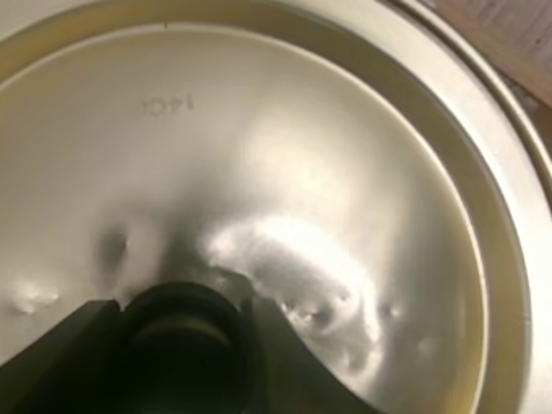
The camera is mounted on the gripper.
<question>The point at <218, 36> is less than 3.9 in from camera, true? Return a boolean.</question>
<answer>false</answer>
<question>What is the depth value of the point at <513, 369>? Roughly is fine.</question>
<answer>6 in</answer>
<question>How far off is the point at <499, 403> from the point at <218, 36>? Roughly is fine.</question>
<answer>4 in</answer>
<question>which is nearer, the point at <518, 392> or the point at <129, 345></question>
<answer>the point at <129, 345></answer>
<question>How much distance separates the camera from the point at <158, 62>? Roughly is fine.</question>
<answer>5 in</answer>
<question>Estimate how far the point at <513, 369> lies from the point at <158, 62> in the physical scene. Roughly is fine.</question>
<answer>4 in</answer>
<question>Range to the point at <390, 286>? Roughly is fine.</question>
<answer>6 in</answer>
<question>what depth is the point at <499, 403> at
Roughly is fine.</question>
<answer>6 in</answer>
